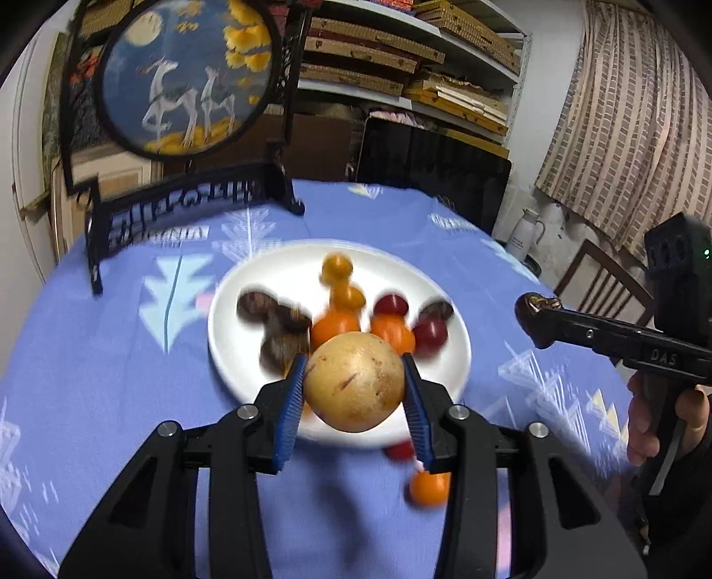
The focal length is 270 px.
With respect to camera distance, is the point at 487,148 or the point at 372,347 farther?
the point at 487,148

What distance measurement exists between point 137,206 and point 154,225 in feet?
0.158

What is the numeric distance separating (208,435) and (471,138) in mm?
1646

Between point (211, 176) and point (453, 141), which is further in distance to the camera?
point (453, 141)

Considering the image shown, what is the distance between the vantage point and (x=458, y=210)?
1441 mm

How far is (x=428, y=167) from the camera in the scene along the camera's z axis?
1230 millimetres

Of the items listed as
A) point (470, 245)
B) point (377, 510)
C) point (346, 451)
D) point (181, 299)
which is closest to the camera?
point (377, 510)

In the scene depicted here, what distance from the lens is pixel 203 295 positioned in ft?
0.923

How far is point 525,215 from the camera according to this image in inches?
49.97

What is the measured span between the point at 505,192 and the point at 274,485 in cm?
189.5

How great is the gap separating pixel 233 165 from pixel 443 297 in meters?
0.392

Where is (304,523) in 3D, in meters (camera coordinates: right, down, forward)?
(-0.032, 0.154, 0.134)

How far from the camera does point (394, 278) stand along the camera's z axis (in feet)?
1.135

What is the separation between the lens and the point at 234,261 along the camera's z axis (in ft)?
1.126

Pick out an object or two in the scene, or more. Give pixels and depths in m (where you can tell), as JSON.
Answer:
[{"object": "white plate", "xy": [249, 276], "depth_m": 0.281}, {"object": "small orange fruit", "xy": [427, 487], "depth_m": 0.146}, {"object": "blue patterned cloth", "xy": [111, 401]}, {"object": "round tan fruit", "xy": [355, 383], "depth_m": 0.093}, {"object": "chair", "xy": [600, 285]}, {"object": "red fruit", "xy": [400, 450], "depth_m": 0.177}]

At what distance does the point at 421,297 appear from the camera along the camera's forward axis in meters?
0.325

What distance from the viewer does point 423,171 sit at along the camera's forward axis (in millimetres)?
1234

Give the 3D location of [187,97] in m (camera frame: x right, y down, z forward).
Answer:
(-0.237, -0.281, 0.263)
